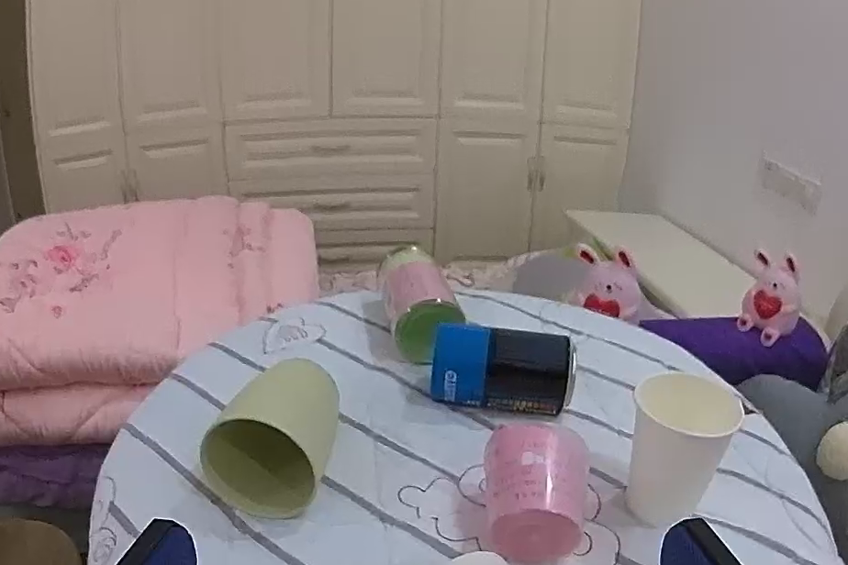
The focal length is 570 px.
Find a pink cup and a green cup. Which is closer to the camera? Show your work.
Pink cup: at (536, 468), depth ≈ 31.3 cm
Green cup: at (265, 455), depth ≈ 38.3 cm
Depths: 31.3 < 38.3
Closer to the camera: pink cup
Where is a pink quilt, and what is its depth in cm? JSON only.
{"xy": [41, 343], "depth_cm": 79.3}
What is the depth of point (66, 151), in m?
1.75
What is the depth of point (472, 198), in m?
2.13
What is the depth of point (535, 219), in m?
2.20
